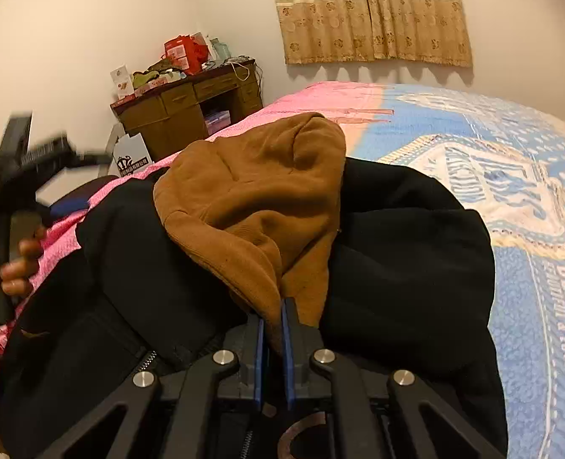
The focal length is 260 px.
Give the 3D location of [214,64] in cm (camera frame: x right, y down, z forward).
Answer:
(-56.1, -142.8, 184.8)

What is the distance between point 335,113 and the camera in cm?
61.8

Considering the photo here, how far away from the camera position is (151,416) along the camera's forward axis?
0.050m

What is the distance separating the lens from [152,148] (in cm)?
160.8

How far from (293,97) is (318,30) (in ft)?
4.327

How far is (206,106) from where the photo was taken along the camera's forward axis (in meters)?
1.894

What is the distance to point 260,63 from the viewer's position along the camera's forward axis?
2046mm

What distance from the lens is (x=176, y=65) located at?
66.61 inches

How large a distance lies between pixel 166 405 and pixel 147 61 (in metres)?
2.412

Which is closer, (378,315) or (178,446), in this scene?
(178,446)

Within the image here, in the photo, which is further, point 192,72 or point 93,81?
point 192,72

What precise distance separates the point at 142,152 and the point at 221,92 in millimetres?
765

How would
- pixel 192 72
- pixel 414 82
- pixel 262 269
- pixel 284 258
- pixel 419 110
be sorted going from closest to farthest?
pixel 262 269 < pixel 284 258 < pixel 419 110 < pixel 414 82 < pixel 192 72

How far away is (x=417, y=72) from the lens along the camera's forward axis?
1.530 m

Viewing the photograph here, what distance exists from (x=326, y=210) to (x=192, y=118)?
174.1 centimetres

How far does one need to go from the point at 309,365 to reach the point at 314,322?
0.054 m

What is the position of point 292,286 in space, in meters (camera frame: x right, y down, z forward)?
(0.005, 0.029, 0.128)

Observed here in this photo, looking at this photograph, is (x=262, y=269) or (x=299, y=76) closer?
(x=262, y=269)

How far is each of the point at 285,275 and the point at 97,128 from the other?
203.4 cm

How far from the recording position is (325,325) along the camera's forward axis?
5.11 inches

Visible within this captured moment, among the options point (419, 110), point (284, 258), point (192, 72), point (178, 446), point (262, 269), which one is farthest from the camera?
point (192, 72)

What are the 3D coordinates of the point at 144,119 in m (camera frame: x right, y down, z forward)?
(-0.921, -0.757, 1.461)

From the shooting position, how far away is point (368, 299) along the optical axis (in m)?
0.128
